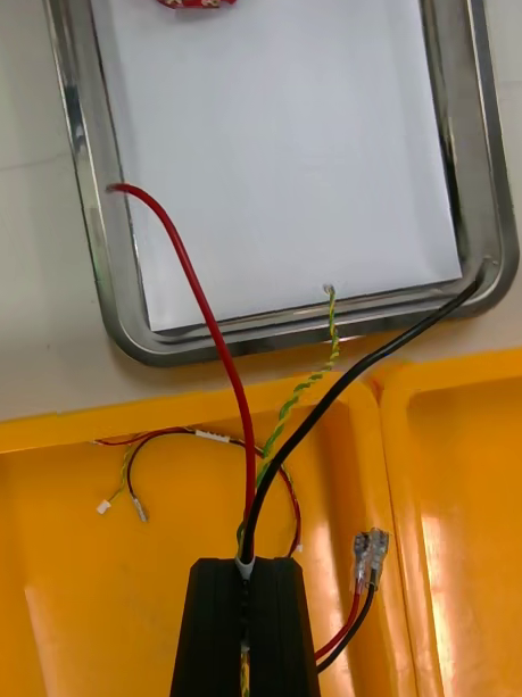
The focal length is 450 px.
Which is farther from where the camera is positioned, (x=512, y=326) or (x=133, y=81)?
(x=512, y=326)

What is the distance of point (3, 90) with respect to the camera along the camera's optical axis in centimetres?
29.1

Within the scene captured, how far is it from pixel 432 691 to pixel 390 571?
79 mm

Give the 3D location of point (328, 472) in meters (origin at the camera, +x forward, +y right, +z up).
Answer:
(0.311, 0.046, -0.086)

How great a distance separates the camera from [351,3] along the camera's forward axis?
29.3 centimetres

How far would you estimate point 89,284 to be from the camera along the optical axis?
30.3 centimetres

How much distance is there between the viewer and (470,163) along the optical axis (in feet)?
0.95

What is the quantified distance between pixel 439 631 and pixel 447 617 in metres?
0.01

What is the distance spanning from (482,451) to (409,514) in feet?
0.32

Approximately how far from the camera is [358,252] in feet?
1.00

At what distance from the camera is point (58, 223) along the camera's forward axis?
0.982 feet

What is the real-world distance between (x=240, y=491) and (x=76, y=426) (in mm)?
125

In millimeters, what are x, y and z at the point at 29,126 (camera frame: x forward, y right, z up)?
(294, -155, 148)

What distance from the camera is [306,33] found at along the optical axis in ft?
0.96

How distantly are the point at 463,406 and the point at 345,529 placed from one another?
11.7cm

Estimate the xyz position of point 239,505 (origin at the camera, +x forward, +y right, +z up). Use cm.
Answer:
(31.1, -1.5, -10.9)

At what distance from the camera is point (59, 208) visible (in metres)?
0.30

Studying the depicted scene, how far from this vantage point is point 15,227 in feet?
0.98

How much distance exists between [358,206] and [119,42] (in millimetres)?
189

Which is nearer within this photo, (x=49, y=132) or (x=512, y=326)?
(x=49, y=132)
